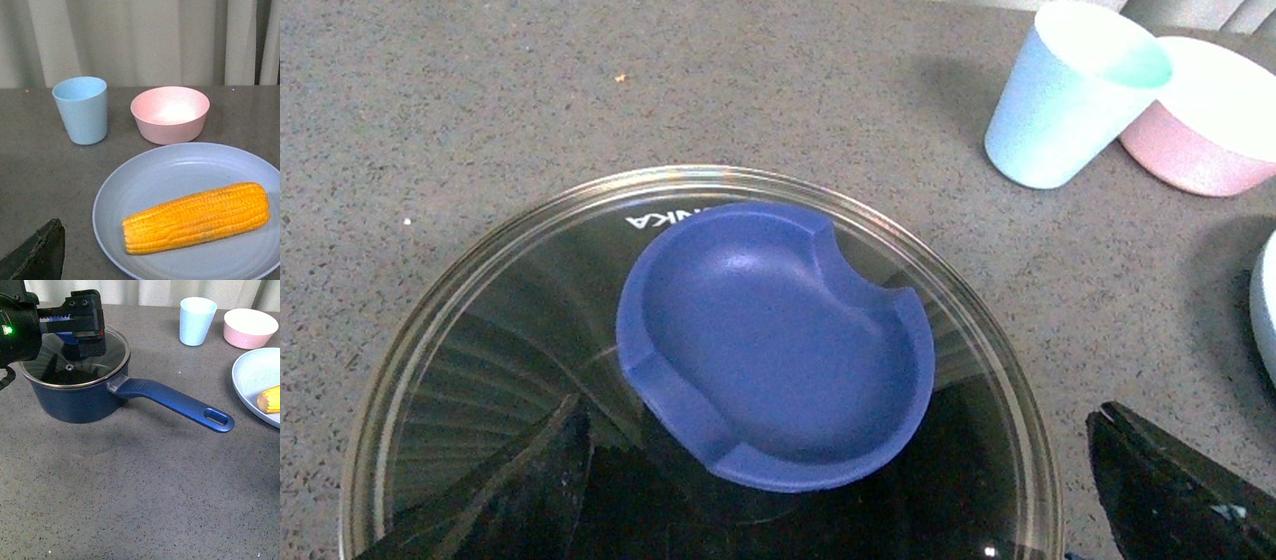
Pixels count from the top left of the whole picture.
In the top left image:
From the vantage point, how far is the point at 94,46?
71.3cm

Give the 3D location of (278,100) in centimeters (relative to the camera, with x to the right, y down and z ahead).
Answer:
(25.1, -7.2, 64.3)

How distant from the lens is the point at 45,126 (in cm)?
62.2

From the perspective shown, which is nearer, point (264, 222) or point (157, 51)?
point (264, 222)

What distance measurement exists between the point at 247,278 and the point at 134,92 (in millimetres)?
447

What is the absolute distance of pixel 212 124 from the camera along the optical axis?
1.937 ft

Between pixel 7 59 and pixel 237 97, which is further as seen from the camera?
pixel 7 59

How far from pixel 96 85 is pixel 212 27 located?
0.853 feet

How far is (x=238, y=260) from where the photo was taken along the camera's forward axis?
357 millimetres

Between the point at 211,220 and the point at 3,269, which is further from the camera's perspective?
the point at 211,220

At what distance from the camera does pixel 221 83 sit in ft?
2.397

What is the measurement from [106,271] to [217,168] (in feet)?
0.633

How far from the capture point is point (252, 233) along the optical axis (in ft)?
1.244

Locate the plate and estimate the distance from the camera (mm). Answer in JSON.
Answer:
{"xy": [158, 187], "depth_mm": 458}

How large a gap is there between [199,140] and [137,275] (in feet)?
0.875

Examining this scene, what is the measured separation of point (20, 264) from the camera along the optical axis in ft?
0.267

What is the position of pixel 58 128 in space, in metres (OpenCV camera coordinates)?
(-0.130, -0.019, 0.616)

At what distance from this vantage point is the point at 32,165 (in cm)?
53.6
